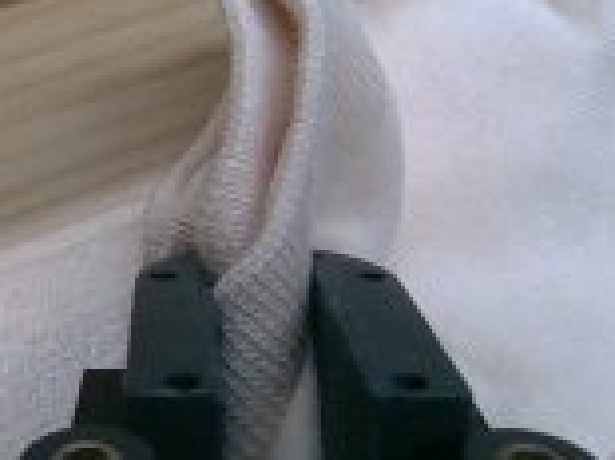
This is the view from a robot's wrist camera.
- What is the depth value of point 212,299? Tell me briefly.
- In this image, the depth of point 212,299 is roughly 9.2 cm.
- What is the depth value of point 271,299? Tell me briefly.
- In this image, the depth of point 271,299 is roughly 9.3 cm.
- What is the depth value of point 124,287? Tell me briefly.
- In this image, the depth of point 124,287 is roughly 11.8 cm.
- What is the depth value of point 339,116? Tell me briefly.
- In this image, the depth of point 339,116 is roughly 10.0 cm.
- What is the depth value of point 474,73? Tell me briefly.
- In this image, the depth of point 474,73 is roughly 12.4 cm.
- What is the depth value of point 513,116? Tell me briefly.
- In this image, the depth of point 513,116 is roughly 12.2 cm.
